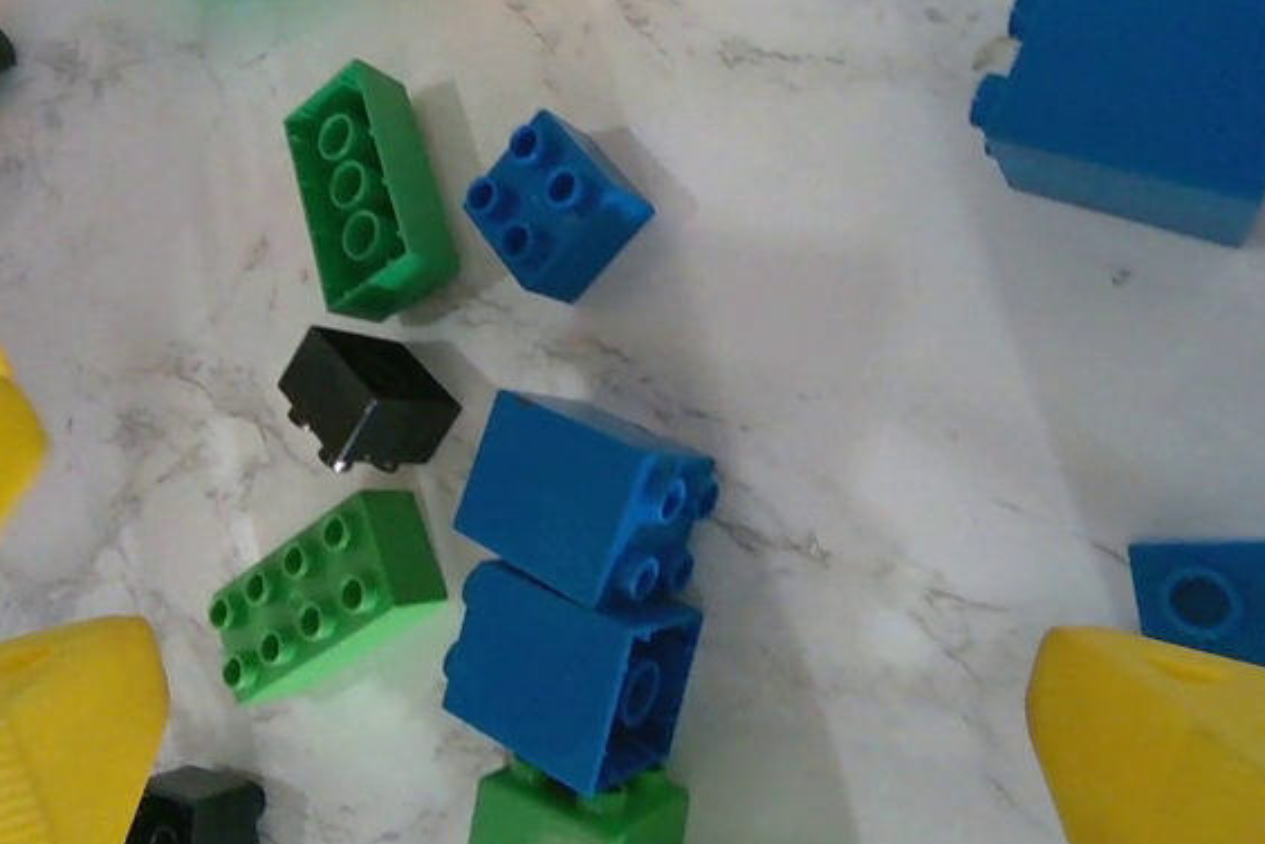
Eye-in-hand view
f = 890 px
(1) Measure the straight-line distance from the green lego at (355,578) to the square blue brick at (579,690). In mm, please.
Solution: 71 millimetres or so.
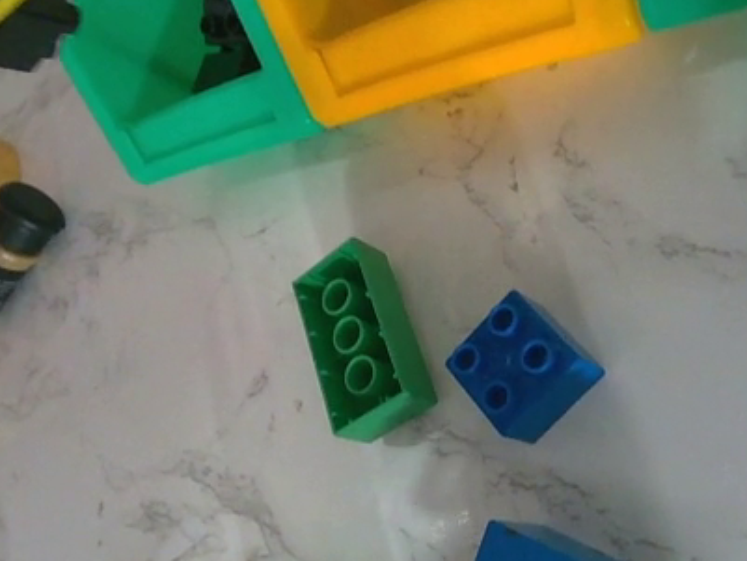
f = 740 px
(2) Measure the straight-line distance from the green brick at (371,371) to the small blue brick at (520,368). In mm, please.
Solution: 59 millimetres or so.
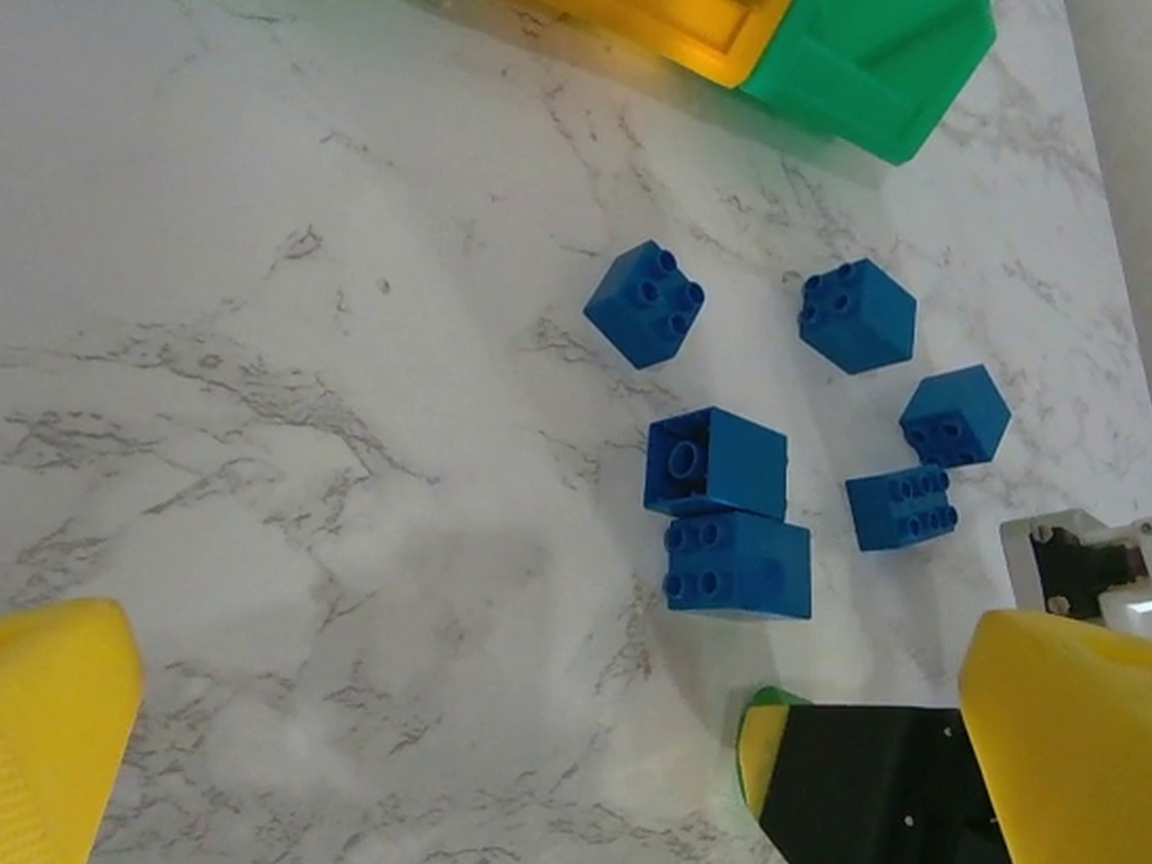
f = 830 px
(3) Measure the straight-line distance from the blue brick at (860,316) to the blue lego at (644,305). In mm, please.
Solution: 115 millimetres or so.
